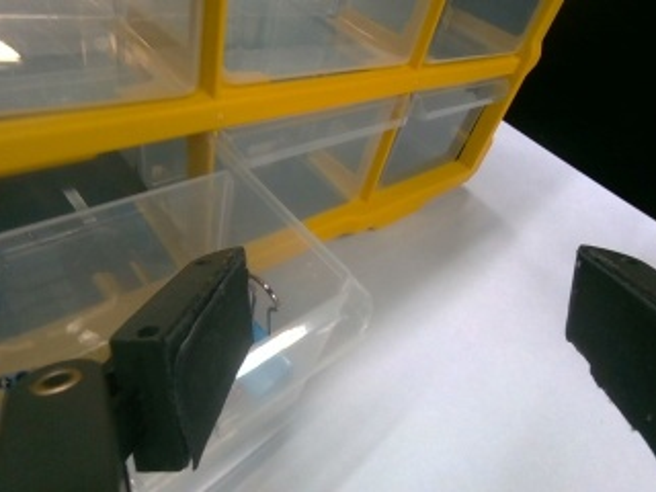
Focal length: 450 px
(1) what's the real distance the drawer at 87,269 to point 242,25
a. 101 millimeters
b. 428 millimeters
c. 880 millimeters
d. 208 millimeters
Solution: a. 101 millimeters
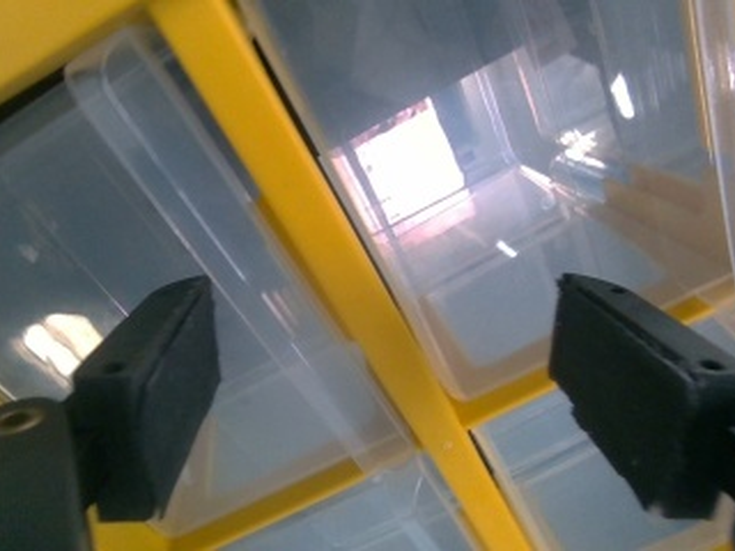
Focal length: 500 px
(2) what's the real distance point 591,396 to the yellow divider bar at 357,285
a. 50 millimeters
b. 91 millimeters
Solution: a. 50 millimeters
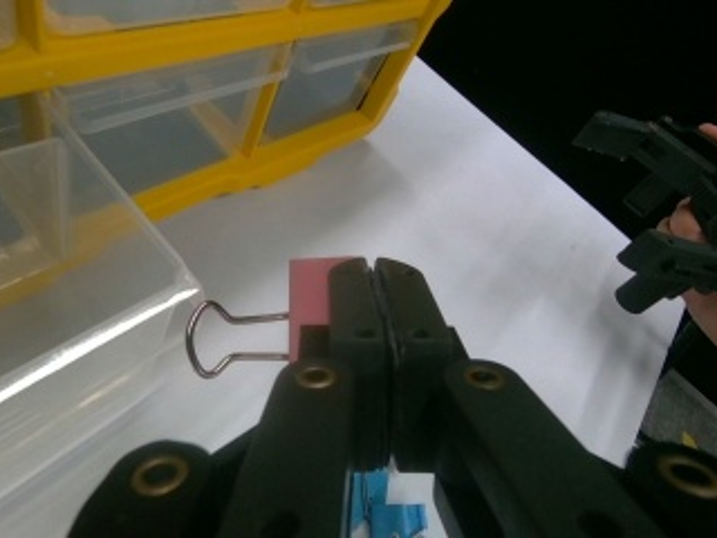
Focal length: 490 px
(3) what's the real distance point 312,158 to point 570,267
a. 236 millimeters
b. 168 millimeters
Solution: a. 236 millimeters
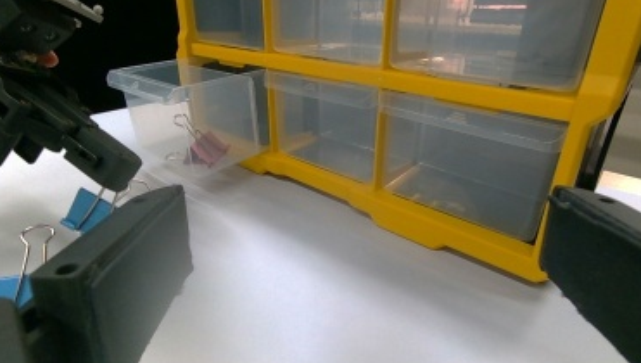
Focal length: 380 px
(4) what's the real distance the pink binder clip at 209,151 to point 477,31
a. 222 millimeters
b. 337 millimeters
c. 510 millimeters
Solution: a. 222 millimeters
